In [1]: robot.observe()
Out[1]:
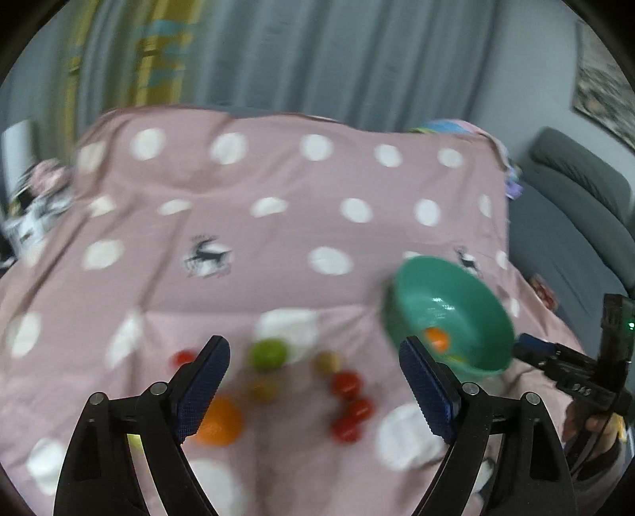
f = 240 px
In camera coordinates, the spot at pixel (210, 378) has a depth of 8.4 cm.
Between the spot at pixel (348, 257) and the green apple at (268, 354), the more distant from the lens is the spot at pixel (348, 257).
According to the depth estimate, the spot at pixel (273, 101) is 74.7 cm from the camera.
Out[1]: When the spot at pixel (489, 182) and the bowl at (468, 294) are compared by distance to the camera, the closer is the bowl at (468, 294).
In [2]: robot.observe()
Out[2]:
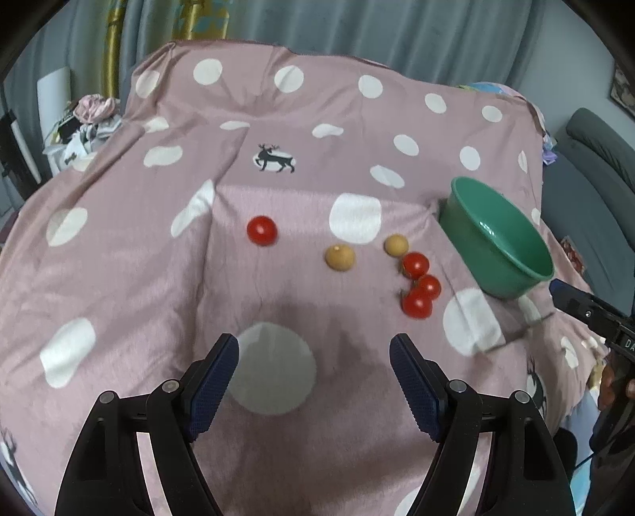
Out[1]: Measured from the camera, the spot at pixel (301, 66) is 68.5 cm away.
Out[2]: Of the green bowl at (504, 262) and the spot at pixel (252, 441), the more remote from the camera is the green bowl at (504, 262).
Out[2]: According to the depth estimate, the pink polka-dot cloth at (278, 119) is 47.4 cm from the camera.
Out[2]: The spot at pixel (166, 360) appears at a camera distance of 12.0 cm.
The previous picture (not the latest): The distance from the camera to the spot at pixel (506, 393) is 25.6 cm.
